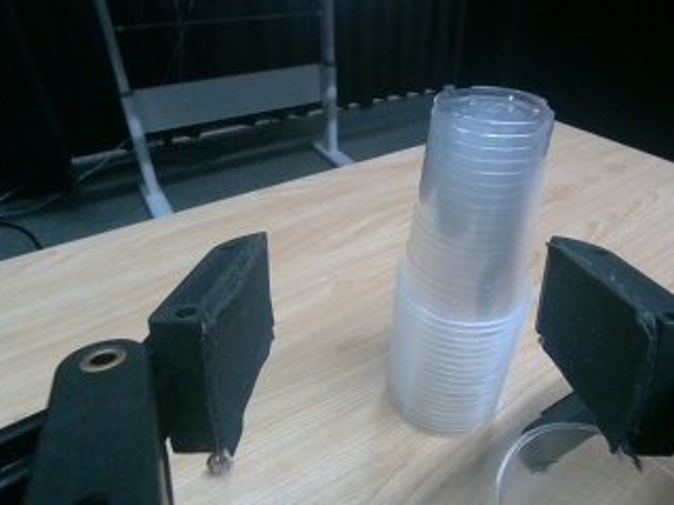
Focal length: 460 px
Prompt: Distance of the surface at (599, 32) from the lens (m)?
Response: Approx. 1.070 meters

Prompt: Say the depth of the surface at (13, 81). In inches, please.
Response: Approx. 53.2 inches

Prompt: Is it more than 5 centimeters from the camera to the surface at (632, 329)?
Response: Yes

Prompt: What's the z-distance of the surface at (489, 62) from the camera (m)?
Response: Approx. 1.506 meters

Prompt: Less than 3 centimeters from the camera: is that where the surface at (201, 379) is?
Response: No

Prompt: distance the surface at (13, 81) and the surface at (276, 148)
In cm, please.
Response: Approx. 97.4 centimeters

